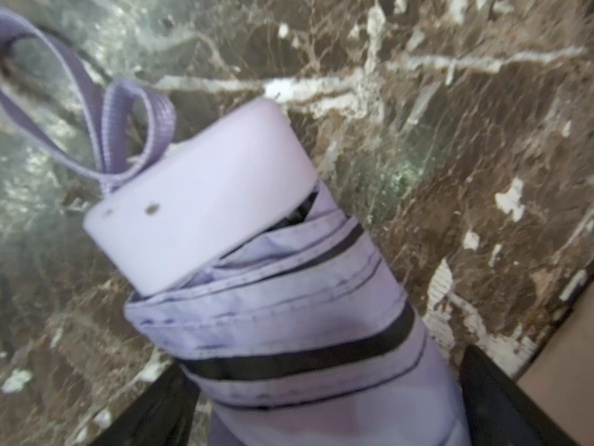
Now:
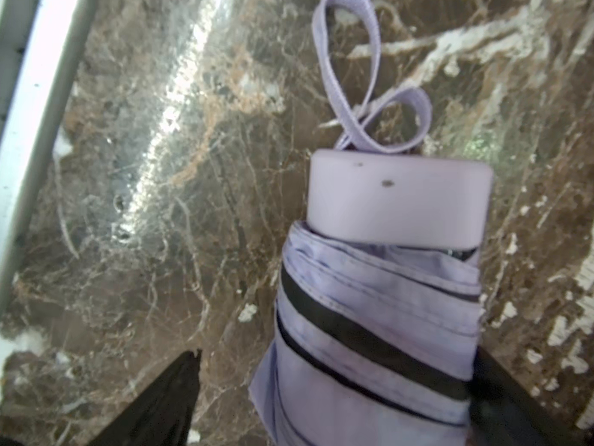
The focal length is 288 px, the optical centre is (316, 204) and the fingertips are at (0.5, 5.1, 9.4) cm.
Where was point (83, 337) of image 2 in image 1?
out of view
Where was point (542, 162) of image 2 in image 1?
[379, 223]
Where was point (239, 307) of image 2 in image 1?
[3, 375]
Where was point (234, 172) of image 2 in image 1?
out of view
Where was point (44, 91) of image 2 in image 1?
out of view
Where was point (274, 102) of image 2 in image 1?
[52, 124]
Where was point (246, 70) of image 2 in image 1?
[6, 80]
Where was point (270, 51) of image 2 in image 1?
[44, 63]
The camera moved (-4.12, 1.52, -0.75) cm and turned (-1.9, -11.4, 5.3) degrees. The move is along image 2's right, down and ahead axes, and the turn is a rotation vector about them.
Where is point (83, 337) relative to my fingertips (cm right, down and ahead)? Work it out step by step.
Same point in image 1: out of view, so can't triangulate
Estimated depth ≈ 11.1 cm
Right of the camera ≈ -9.0 cm
Down from the camera ≈ 4.8 cm
From the fingertips = (right, down, depth) - fingertips = (-9.0, 4.8, 11.1) - (0.5, 5.1, 9.4) = (-9.5, -0.3, 1.7) cm
Between the fingers? no
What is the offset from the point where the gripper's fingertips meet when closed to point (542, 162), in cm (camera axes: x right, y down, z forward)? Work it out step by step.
Same point in image 1: (379, 223)
Lens distortion: small
Corrected for the turn = (379, 223) rotated by (1.9, 11.4, -5.3) degrees = (444, 205)
Parallax in x = 444 - 542 = -98 px
Pixels from centre = 444 - 316 = 128 px
Depth = (focal length · move right - pixels from centre · move ahead) / parallax = (288 · (-4.12) - 128 · (-0.75)) / (-98) = (-1186.56 - (-96)) / (-98) = -1090.56 / (-98) = 11.1 cm
Right of the camera = (x - centre x) · depth / focal length = (542 - 316) · 11.1 / 288 = 8.7 cm
Down from the camera = (y - centre y) · depth / focal length = (162 - 204) · 11.1 / 288 = -1.6 cm
From the fingertips = (right, down, depth) - fingertips = (8.7, -1.6, 11.1) - (0.5, 5.1, 9.4) = (8.2, -6.7, 1.7) cm
Between the fingers? no
